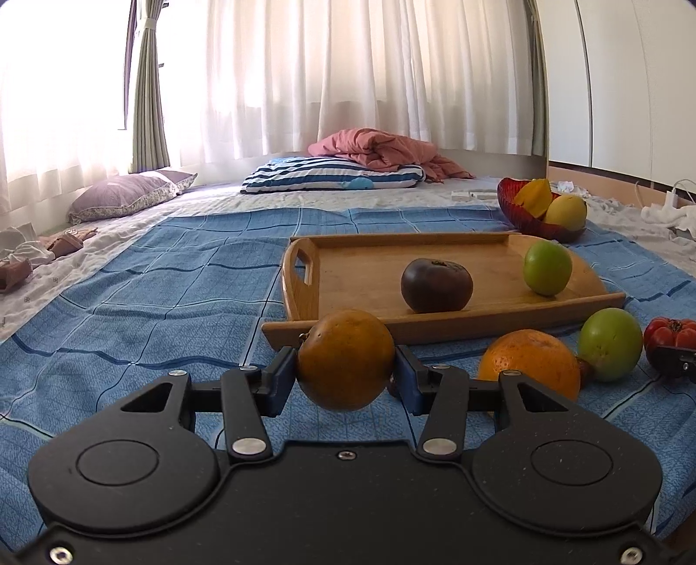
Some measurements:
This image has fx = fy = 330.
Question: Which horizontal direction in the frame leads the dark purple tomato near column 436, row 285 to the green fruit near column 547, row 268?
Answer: Right.

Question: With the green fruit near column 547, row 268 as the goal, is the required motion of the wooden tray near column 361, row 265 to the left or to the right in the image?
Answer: Right.

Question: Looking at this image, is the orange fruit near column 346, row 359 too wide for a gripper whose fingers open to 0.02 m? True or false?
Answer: True.

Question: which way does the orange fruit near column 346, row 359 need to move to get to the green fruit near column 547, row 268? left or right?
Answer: Right.

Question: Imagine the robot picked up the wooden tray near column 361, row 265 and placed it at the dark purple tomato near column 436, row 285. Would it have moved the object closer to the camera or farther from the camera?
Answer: Closer.

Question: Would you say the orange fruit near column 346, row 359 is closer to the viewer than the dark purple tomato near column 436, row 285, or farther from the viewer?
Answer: Closer.

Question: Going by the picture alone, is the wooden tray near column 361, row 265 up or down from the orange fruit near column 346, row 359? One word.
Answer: Up.

